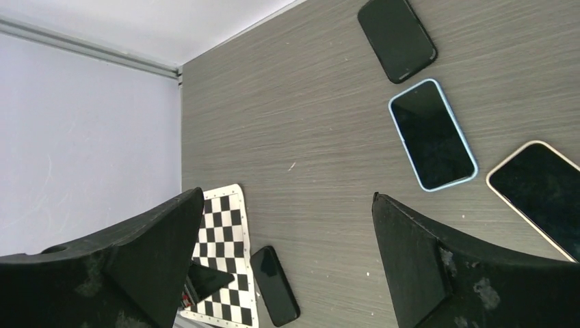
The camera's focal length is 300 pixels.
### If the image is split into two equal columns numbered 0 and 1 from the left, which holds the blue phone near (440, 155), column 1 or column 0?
column 1

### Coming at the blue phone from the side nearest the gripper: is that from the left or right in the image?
left

